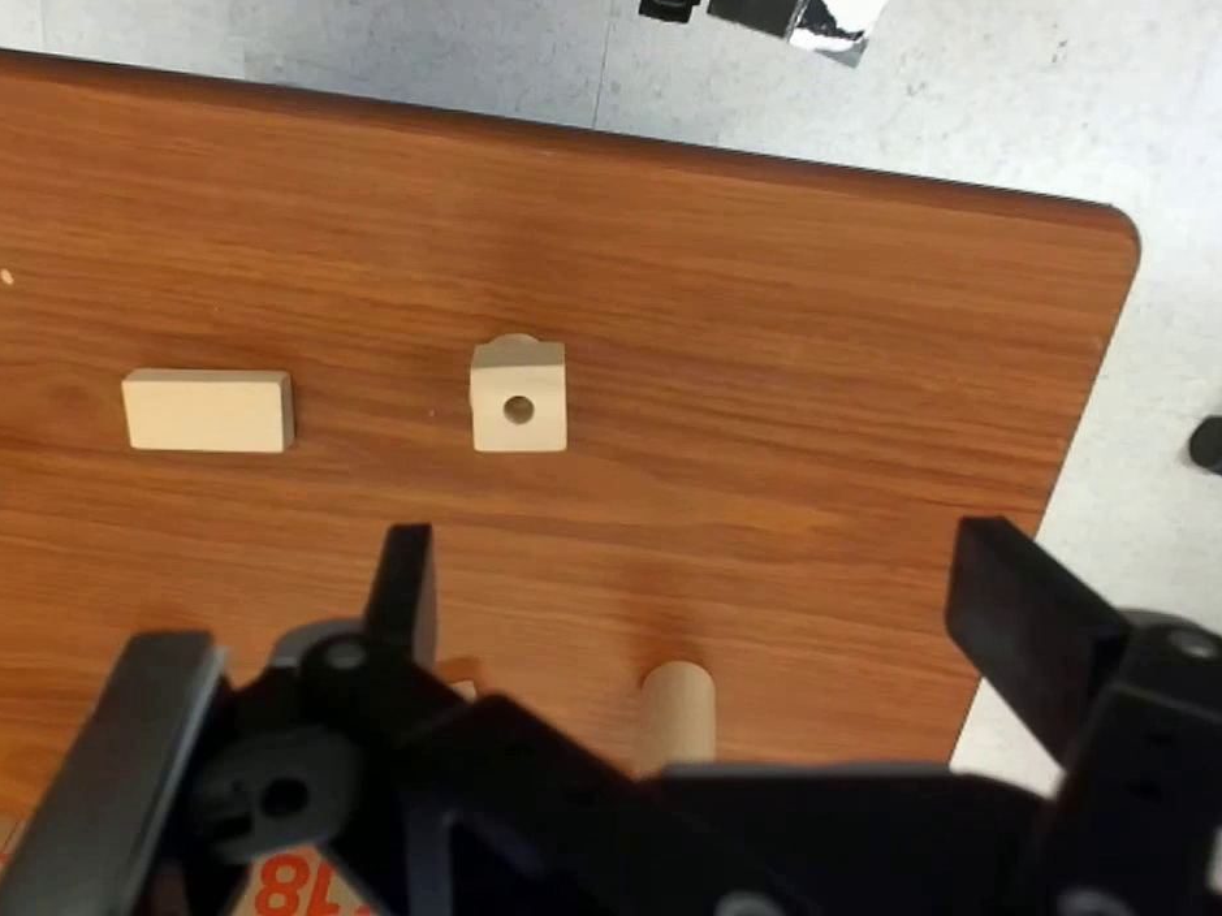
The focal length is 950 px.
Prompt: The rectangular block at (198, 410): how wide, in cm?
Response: 3.1

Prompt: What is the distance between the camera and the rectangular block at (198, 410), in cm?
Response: 35.8

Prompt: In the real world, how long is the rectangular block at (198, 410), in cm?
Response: 6.4

